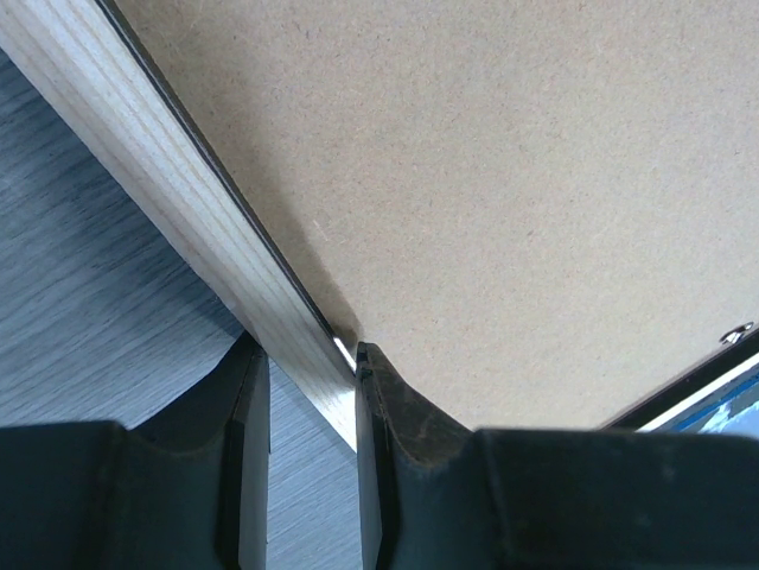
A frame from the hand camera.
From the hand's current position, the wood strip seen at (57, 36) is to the left.
